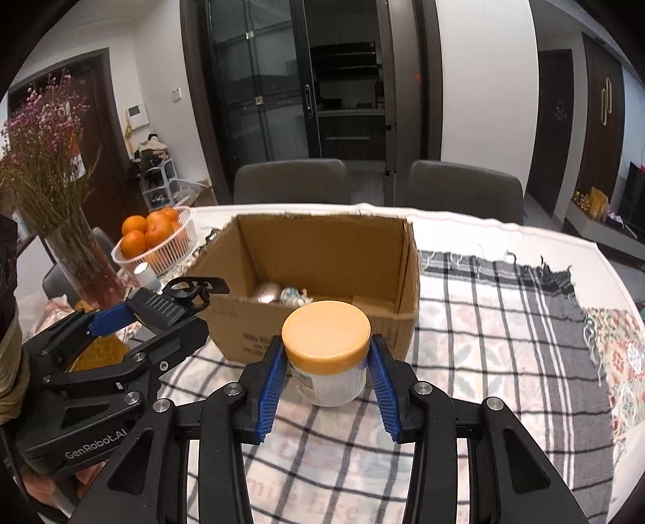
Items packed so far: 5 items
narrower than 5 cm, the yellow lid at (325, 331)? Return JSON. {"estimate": true}
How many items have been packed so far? So far, 5 items have been packed.
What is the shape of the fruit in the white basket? Round, roughly spherical
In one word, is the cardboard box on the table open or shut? Open
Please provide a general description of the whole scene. A robotic gripper with blue pads is positioned over a table partly covered by a checked cloth, close to a lidded jar and a cardboard box. A basket of orange fruit and a vase of dried flowers stand to the left. Dark chairs, doors and white walls are visible in the background.
